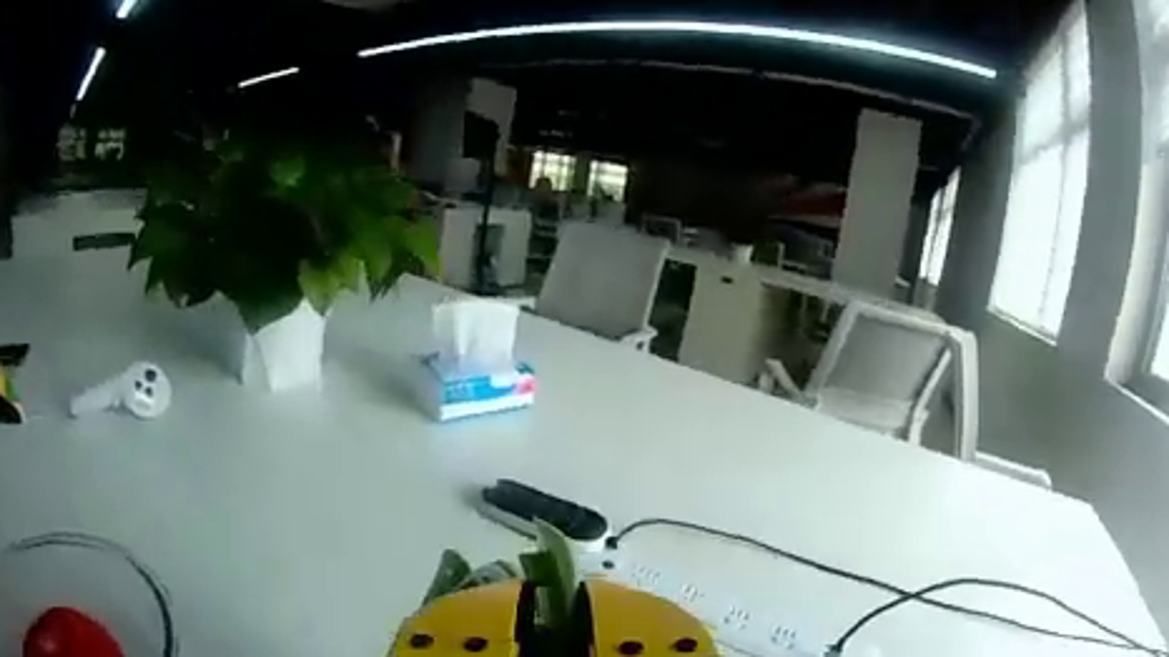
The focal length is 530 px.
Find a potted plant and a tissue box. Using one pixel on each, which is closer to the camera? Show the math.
Potted plant: pixel (272, 229), depth ≈ 49.7 cm
Tissue box: pixel (477, 387), depth ≈ 62.8 cm
Compare the depths: 49.7 < 62.8
Closer to the camera: potted plant
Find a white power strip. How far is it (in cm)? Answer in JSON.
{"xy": [738, 620], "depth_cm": 36.1}
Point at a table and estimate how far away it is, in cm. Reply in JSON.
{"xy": [309, 490], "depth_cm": 43.4}
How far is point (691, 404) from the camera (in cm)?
81.2
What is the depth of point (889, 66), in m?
3.58
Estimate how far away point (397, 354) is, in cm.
80.7
